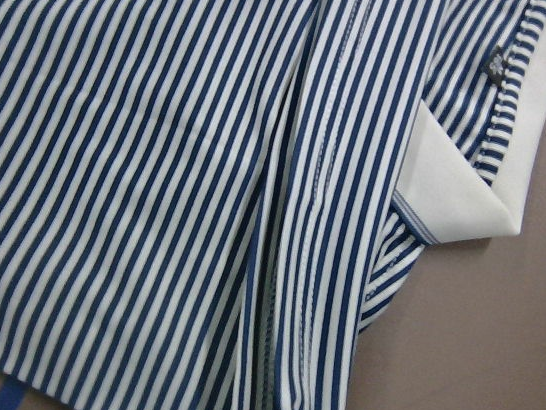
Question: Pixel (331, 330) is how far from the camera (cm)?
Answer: roughly 16.5 centimeters

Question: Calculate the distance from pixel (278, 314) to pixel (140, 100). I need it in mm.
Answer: roughly 108 millimeters

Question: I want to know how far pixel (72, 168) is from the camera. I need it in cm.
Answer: roughly 18.9 centimeters

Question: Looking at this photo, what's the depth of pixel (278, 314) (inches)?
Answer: roughly 6.2 inches

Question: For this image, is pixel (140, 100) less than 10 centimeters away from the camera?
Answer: no

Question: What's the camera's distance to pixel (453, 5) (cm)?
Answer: roughly 22.7 centimeters

